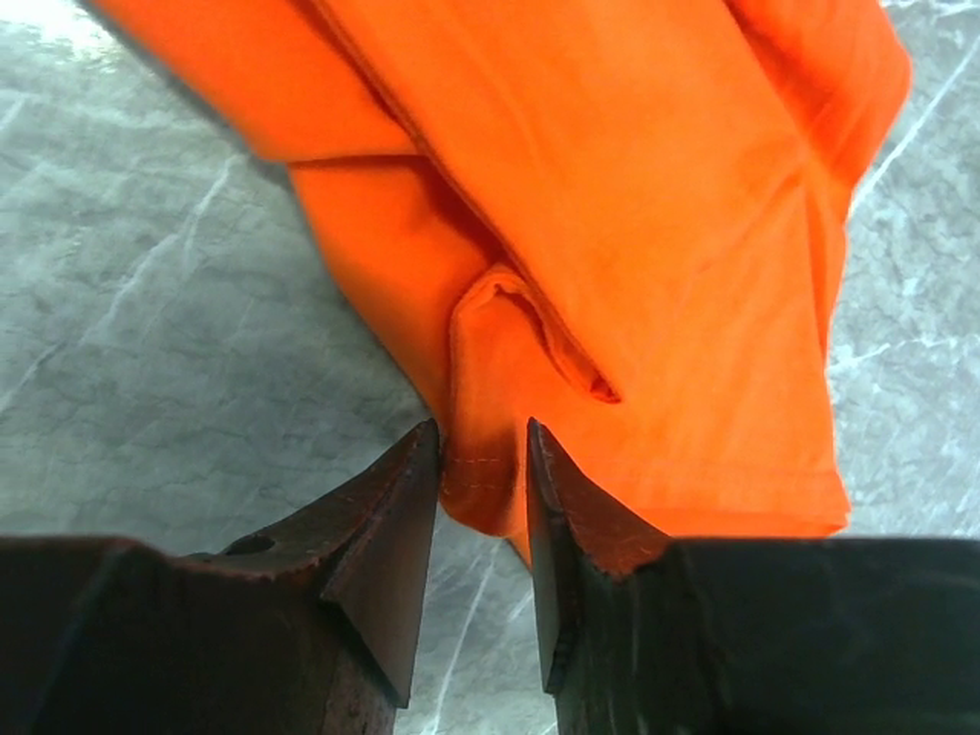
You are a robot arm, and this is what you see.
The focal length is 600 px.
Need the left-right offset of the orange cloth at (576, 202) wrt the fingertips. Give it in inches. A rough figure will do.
Right 1 inch.
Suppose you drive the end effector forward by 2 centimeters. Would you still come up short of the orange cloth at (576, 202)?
Yes.
